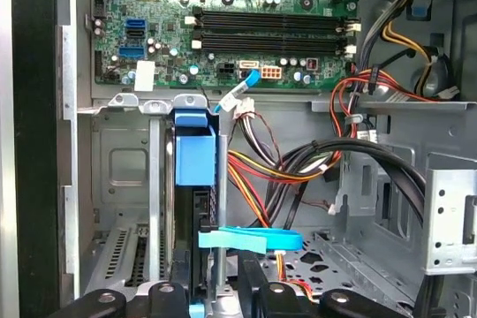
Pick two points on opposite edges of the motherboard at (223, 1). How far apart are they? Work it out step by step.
Actual span ≈ 24.2 cm
Endpoints: (93, 1), (356, 1)
Span in the image = 356 - 93 = 263 px
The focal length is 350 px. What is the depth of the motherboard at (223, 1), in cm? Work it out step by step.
Depth = focal length * actual span / span in the image = 350 * 24.2 / 263 = 32.2 cm
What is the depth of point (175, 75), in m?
0.318
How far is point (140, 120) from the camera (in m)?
0.333
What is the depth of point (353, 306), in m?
0.101
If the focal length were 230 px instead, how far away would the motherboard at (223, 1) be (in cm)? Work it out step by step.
Depth = focal length * actual span / span in the image = 230 * 24.2 / 263 = 21.2 cm
